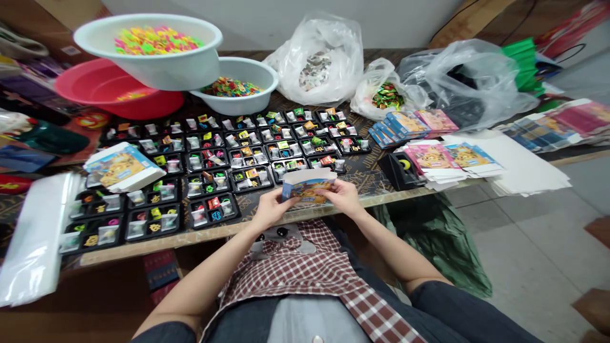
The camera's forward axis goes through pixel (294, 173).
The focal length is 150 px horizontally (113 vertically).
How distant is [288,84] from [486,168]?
2.514 ft

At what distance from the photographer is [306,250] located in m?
0.367

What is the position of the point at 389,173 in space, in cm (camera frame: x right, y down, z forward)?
(31.7, 0.2, 49.3)

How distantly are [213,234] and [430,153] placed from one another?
706 millimetres

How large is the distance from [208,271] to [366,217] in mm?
320

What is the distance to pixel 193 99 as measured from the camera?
59.4cm

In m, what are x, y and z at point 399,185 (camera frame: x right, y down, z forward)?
(0.333, 0.054, 0.471)

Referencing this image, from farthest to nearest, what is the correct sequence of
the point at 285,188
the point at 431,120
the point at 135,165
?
the point at 431,120 → the point at 135,165 → the point at 285,188

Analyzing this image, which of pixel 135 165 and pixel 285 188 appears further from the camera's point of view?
pixel 135 165

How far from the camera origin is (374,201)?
1.424 feet

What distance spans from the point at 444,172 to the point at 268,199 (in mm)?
526

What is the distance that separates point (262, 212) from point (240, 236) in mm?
69

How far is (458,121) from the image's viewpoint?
0.575 metres

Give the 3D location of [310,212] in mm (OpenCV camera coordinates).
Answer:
(43, 139, 395)

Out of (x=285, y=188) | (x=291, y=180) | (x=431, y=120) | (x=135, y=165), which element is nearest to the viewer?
(x=291, y=180)

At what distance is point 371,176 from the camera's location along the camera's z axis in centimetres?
50.0

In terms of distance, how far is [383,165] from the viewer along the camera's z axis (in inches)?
20.17

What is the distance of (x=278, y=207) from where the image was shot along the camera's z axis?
300 millimetres

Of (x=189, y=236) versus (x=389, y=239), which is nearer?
(x=389, y=239)

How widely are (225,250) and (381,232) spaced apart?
0.991ft

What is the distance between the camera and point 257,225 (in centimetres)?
28.3

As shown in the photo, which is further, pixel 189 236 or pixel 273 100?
pixel 273 100

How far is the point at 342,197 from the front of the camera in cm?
30.4
